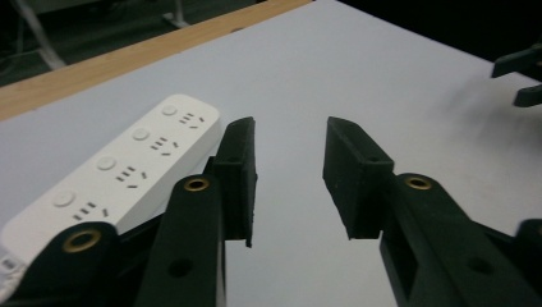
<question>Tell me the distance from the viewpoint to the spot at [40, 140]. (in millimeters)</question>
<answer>295 mm</answer>
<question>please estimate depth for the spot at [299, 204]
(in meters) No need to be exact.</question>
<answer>0.28 m</answer>
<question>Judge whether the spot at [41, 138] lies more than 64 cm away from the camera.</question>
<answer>No</answer>
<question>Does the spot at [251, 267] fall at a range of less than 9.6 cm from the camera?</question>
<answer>No</answer>
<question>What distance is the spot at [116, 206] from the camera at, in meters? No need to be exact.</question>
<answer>0.22 m</answer>
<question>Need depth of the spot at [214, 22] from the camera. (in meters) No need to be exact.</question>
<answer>0.55 m</answer>
